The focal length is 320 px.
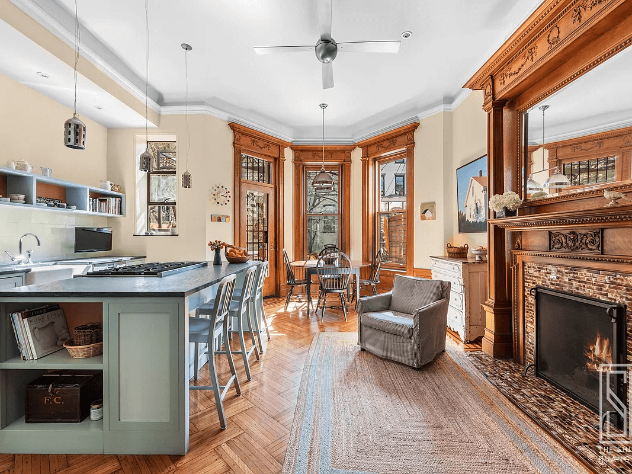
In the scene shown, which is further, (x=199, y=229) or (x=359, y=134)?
(x=359, y=134)

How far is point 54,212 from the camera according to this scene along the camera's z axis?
3993 mm

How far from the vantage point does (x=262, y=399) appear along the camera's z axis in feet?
7.76

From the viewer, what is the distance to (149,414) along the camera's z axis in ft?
5.75

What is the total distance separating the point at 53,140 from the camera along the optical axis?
13.1 feet

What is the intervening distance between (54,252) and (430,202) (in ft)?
17.1

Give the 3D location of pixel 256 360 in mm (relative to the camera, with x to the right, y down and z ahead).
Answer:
(-569, 1194, 3080)

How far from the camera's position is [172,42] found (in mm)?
3439

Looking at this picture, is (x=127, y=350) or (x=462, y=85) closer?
(x=127, y=350)

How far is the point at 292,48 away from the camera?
9.55ft

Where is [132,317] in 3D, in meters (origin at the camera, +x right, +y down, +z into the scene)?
(-0.99, 0.44, 1.73)

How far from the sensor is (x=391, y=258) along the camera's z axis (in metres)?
5.89

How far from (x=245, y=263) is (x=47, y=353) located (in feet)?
6.37

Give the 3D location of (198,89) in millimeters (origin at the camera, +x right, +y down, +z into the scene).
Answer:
(-1671, -2106, 4563)

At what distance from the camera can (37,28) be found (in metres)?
2.84

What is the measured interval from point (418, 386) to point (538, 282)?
4.49 feet

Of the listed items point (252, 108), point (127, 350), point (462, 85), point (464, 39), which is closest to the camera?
point (127, 350)

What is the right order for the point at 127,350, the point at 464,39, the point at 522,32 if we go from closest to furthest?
the point at 127,350 → the point at 522,32 → the point at 464,39

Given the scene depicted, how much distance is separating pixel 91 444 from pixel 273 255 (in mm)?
4340

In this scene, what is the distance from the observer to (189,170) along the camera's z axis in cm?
492

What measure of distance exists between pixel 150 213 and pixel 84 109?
1.61 meters

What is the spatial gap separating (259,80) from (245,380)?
12.2 ft

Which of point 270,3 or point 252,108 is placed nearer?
point 270,3
